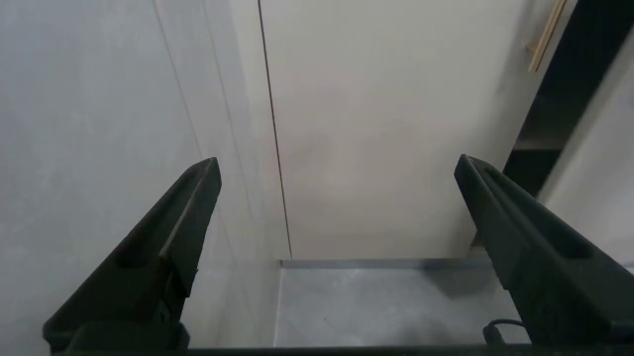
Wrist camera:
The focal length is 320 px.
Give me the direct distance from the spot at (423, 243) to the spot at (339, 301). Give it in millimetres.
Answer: About 241 mm
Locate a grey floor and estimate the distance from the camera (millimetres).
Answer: (376, 307), 743 mm
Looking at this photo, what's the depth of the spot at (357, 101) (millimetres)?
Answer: About 540 mm
